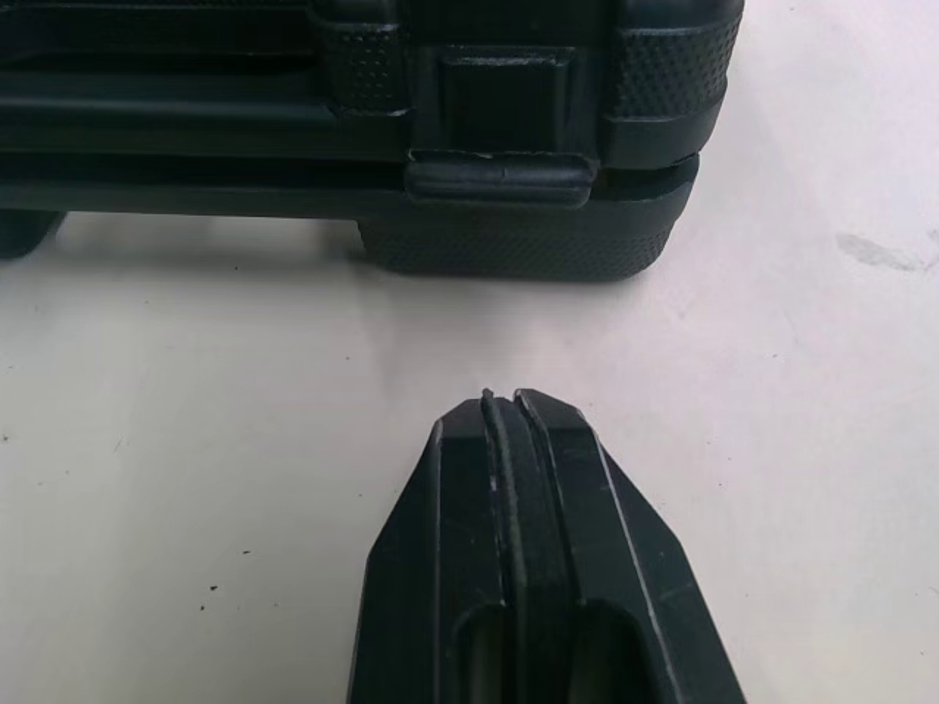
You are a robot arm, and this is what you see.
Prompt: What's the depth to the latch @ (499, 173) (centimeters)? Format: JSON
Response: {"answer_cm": 8.5}

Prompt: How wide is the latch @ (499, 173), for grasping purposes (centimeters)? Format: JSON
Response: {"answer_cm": 2.7}

